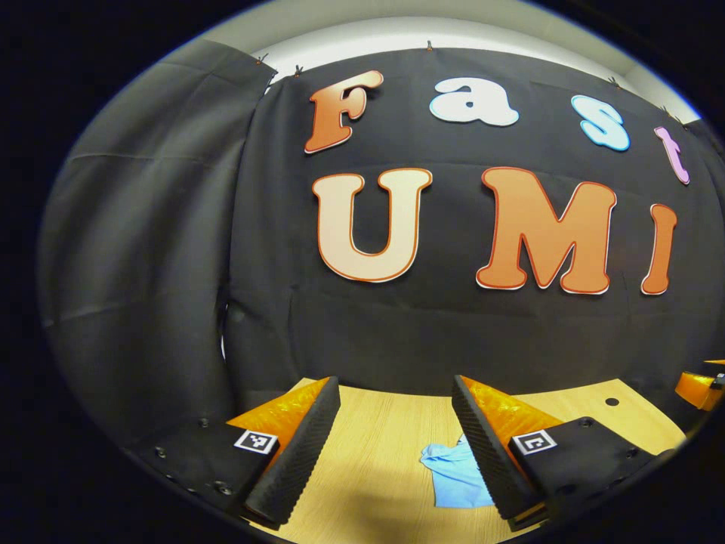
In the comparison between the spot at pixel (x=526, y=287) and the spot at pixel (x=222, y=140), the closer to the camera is the spot at pixel (x=526, y=287).
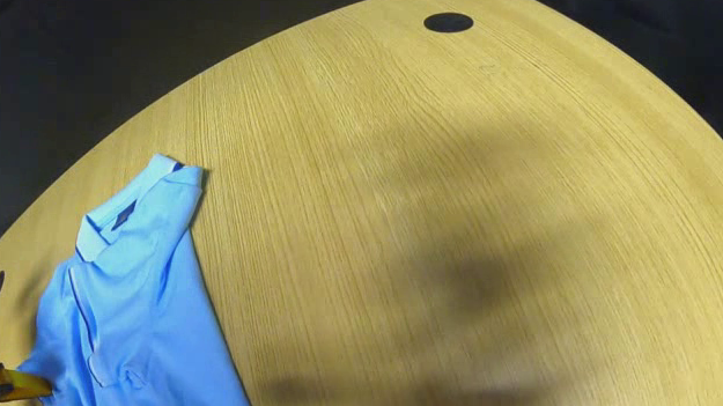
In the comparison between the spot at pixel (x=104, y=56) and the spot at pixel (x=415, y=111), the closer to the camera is the spot at pixel (x=415, y=111).
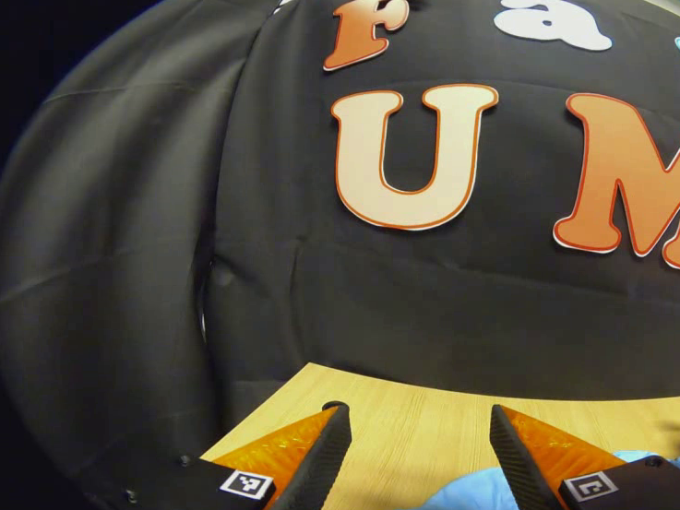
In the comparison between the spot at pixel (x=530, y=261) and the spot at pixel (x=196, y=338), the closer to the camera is the spot at pixel (x=530, y=261).
